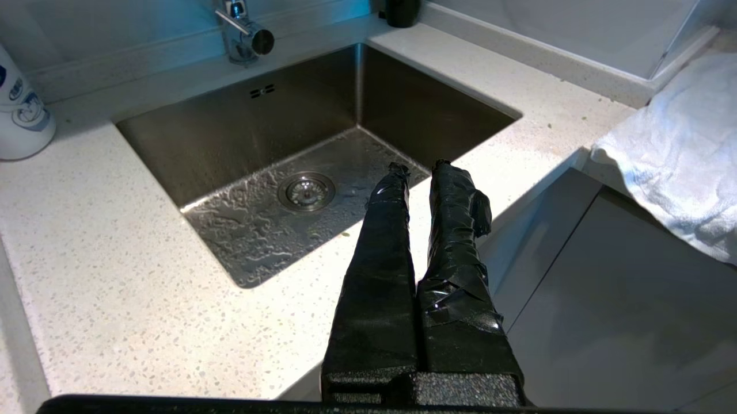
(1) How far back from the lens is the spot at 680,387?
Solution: 63.3 cm
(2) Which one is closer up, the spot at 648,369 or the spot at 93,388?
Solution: the spot at 93,388
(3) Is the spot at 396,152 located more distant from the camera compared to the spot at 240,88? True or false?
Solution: true
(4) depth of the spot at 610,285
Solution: 63.3 cm
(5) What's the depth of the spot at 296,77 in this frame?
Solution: 72.7 cm
